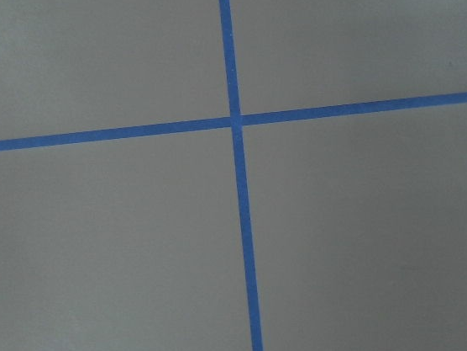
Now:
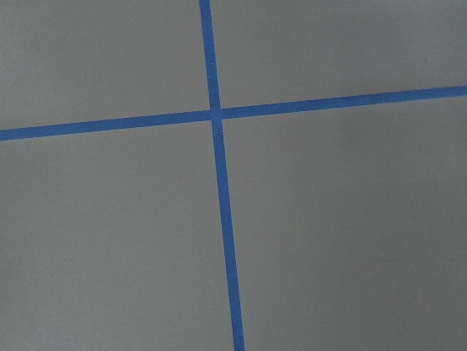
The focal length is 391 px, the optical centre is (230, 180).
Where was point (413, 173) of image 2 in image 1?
[437, 180]
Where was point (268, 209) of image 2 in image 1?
[288, 216]
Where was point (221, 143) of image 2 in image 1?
[241, 150]
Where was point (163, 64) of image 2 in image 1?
[183, 71]
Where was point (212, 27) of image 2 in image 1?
[231, 33]
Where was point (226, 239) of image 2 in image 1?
[246, 246]
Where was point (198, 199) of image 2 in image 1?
[218, 206]
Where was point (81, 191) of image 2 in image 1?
[102, 198]
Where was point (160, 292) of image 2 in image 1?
[180, 299]
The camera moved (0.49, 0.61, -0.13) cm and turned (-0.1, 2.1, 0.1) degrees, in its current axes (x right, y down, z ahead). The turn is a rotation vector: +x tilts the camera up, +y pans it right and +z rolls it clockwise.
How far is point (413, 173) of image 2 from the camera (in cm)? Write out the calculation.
In image 1: (437, 180)
Lens distortion: small
Corrected for the turn = (437, 180) rotated by (0.1, -2.1, -0.1) degrees = (419, 179)
Disparity in x = 419 - 413 = 6 px, too small to triangulate
Depth ≈ 36.8 cm
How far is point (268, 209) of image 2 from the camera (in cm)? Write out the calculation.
In image 1: (288, 216)
Lens distortion: small
Corrected for the turn = (288, 216) rotated by (0.1, -2.1, -0.1) degrees = (273, 215)
Disparity in y = 215 - 209 = 6 px, too small to triangulate
Depth ≈ 36.5 cm
